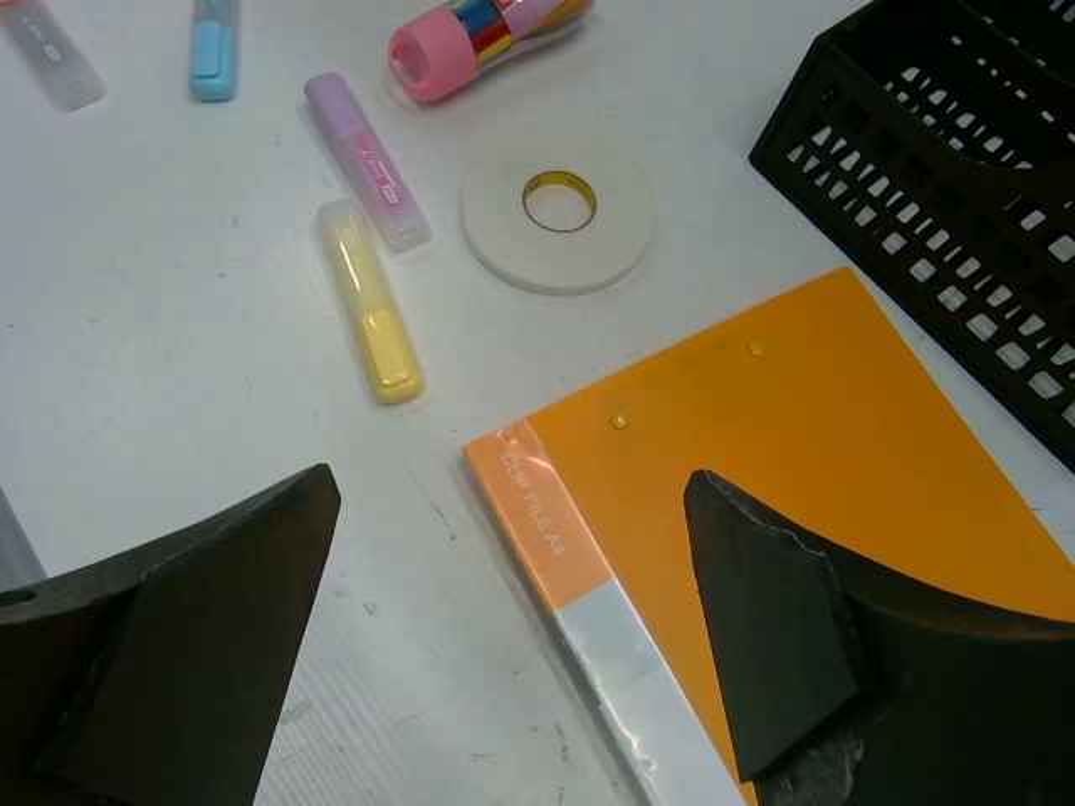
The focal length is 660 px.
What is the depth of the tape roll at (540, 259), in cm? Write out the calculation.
True size ≈ 10.9 cm
Edge pixels: (462, 210), (655, 210)
Apparent size = 655 - 462 = 193 px
Distance from the camera = focal length · true size / apparent size = 660 · 10.9 / 193 = 37.3 cm
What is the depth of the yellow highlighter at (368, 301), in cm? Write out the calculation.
True size ≈ 2.5 cm
Edge pixels: (344, 310), (390, 294)
Apparent size = √((390 - 344)² + (310 - 294)²) = 49 px
Distance from the camera = focal length · true size / apparent size = 660 · 2.5 / 49 = 33.7 cm
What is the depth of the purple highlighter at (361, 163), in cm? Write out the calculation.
True size ≈ 2.4 cm
Edge pixels: (345, 173), (383, 151)
Apparent size = √((383 - 345)² + (173 - 151)²) = 44 px
Distance from the camera = focal length · true size / apparent size = 660 · 2.4 / 44 = 36.0 cm
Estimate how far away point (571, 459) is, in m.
0.31
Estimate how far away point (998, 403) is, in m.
0.36
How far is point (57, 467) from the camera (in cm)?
30.2
